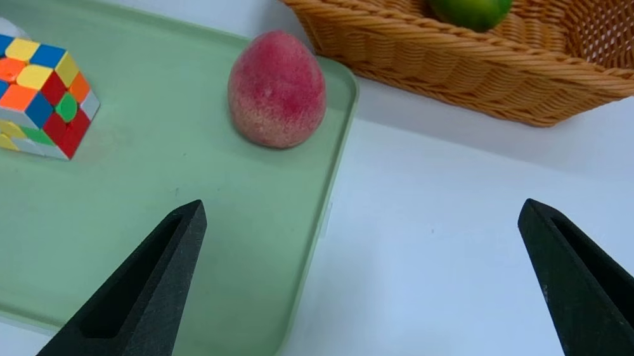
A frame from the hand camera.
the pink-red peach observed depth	27cm.
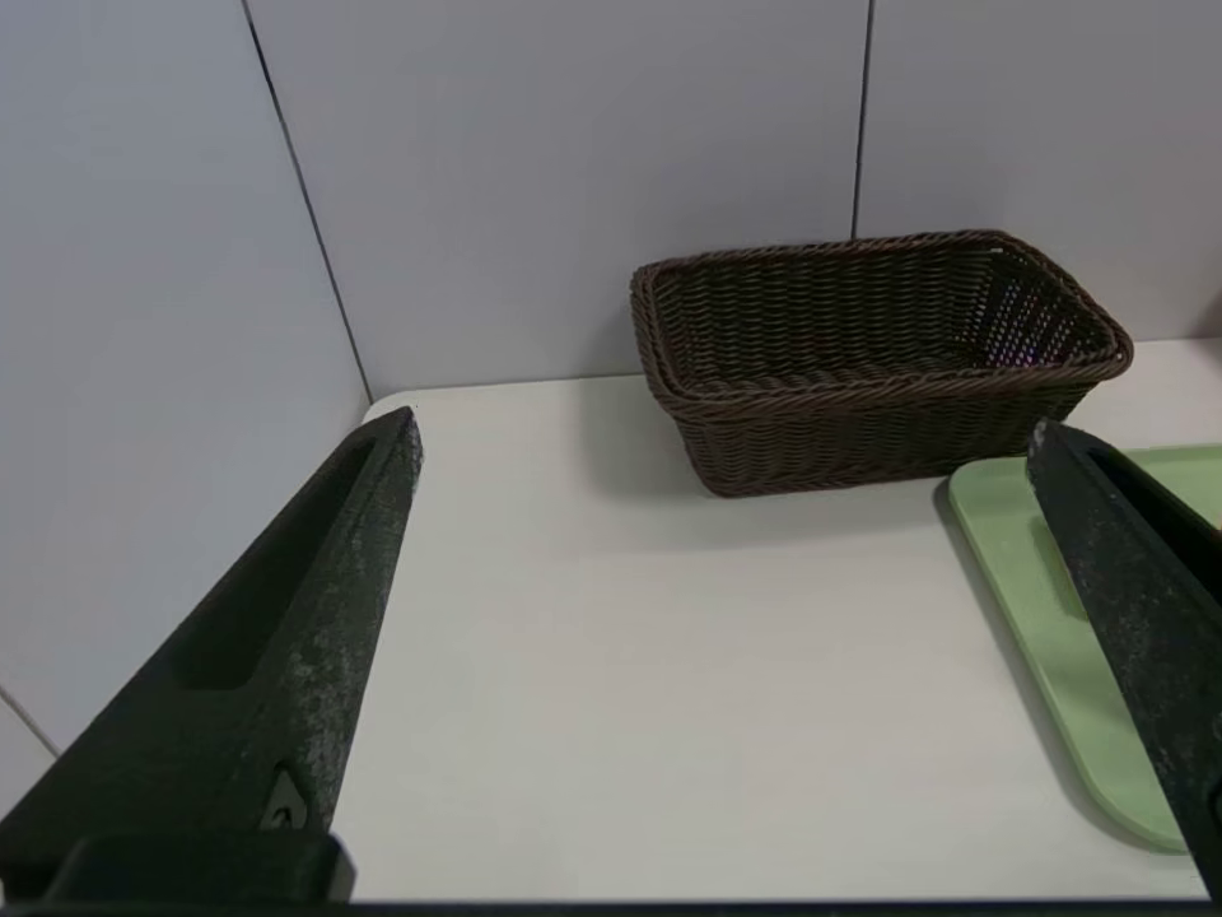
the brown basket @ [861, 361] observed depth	66cm.
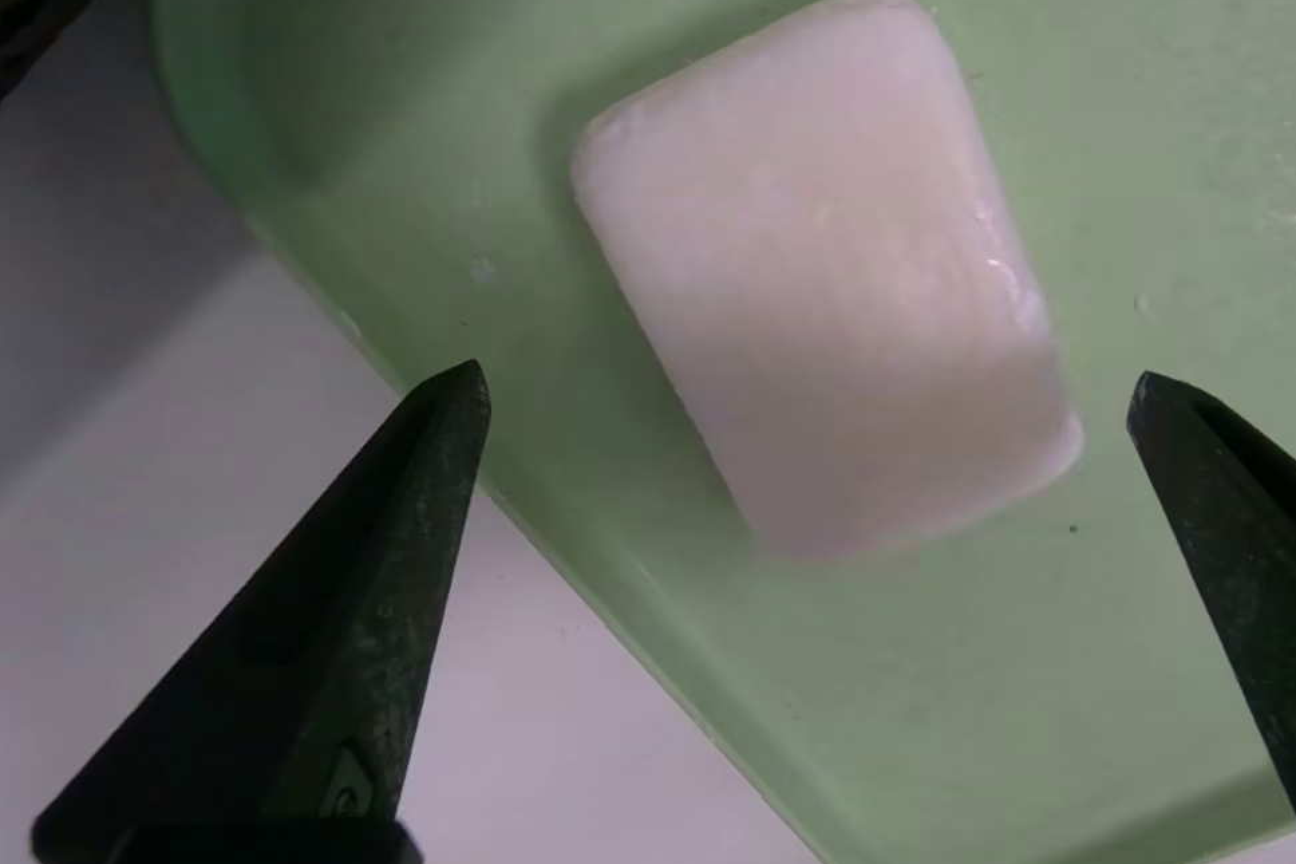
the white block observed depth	13cm.
